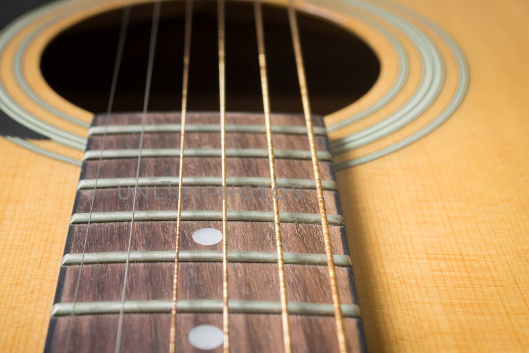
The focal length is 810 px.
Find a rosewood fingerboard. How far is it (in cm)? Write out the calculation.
Position in the image: (199, 257)
Edges: (61, 270), (348, 246)
Span in pixels = √((348 - 61)² + (270 - 246)²) = 288 px
Real span ≈ 5.6 cm
Depth = focal length × real span / span in pixels = 810 × 5.6 / 288 = 15.8 cm
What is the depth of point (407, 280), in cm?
16.1
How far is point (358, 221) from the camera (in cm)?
17.3
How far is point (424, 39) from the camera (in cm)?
22.6
